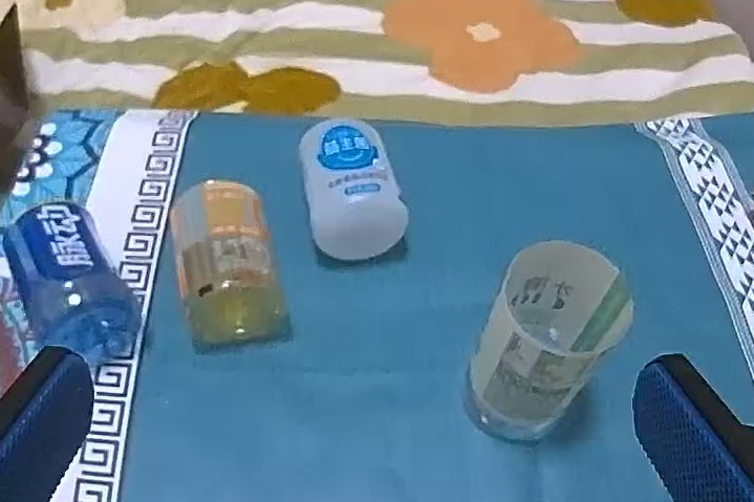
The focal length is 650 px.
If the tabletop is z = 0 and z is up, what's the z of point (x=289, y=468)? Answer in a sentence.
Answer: Its height is 0.000 m.
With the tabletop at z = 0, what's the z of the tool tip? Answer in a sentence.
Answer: The drop is 0.219 m.
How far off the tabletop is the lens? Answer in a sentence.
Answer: The camera is at 0.336 m.
